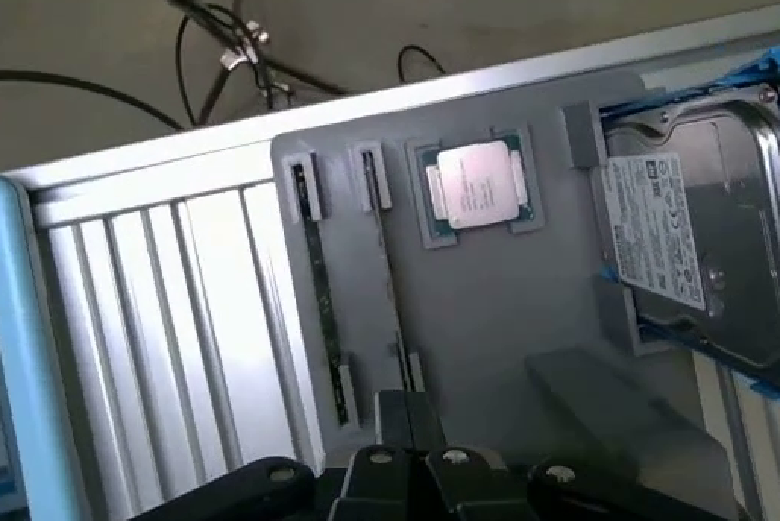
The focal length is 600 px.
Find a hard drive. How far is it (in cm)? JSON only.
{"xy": [695, 187], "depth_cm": 21.8}
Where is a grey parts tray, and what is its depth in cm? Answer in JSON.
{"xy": [493, 295], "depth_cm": 32.4}
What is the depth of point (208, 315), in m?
0.34
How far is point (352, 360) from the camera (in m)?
0.33
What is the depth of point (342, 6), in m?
1.17
